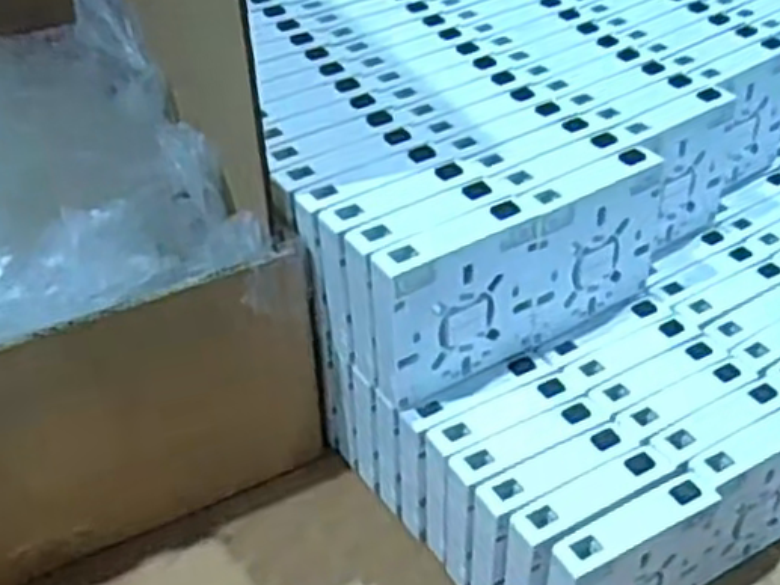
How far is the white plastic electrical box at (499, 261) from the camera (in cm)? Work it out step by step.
Edges: (373, 339), (661, 200)
Physical size ~ 16.4 cm
Apparent size = sqrt((661 - 373)**2 + (339 - 200)**2) = 320 px
Focal length ~ 980 px
Depth = focal length * physical size / apparent size = 980 * 16.4 / 320 = 50.2 cm
